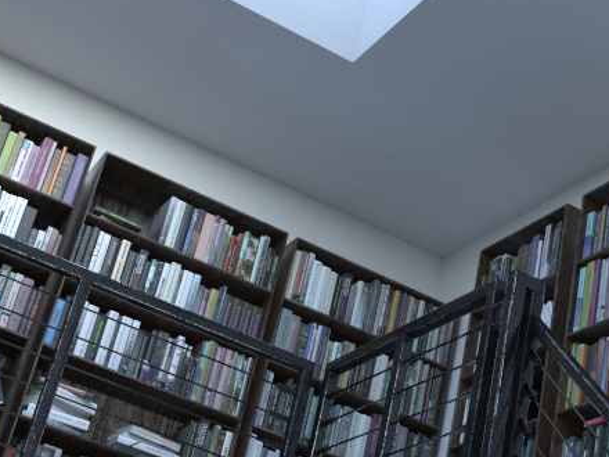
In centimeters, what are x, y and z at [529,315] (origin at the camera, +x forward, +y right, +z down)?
(339, 62, 24)

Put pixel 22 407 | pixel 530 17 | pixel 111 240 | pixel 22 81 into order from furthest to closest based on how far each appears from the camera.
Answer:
1. pixel 22 81
2. pixel 111 240
3. pixel 22 407
4. pixel 530 17

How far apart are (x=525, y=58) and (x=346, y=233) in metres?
1.54

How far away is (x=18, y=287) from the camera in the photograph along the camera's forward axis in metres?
4.64

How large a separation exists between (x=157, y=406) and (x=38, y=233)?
84cm

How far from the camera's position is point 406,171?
5339 mm

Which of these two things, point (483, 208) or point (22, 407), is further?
point (483, 208)

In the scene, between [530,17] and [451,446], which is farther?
[451,446]

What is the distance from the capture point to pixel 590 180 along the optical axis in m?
5.07

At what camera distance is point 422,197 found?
18.1 ft

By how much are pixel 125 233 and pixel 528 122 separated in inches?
65.2

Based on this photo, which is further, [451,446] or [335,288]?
[335,288]

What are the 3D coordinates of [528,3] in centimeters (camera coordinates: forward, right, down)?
(423, 77, -77)

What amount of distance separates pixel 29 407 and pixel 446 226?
84.8 inches

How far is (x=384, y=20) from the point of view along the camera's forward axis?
15.1 feet

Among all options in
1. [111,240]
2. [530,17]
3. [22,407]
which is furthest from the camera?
[111,240]

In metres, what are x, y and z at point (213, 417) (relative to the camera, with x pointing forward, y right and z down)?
(4.87, -0.36, 0.75)

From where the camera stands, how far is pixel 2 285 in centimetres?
460

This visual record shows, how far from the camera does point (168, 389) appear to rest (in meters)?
4.77

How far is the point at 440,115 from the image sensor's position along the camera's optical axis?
4.92 metres

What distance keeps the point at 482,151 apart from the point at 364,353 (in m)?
1.36

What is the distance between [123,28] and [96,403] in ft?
4.90

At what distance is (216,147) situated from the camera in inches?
217
